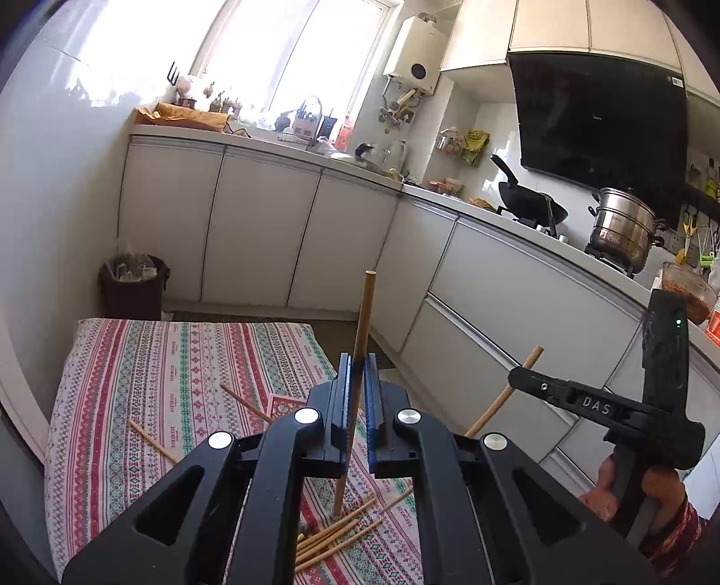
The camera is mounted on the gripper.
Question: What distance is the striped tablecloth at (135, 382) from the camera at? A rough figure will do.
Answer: Approximately 35 cm.

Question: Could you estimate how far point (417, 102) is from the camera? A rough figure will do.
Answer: Depth: 145 cm.

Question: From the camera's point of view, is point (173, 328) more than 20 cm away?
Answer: Yes

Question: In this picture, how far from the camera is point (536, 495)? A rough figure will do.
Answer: 5 cm.

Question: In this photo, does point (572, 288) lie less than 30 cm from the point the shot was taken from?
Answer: No

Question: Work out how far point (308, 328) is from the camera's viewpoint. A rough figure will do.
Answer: Around 71 cm.

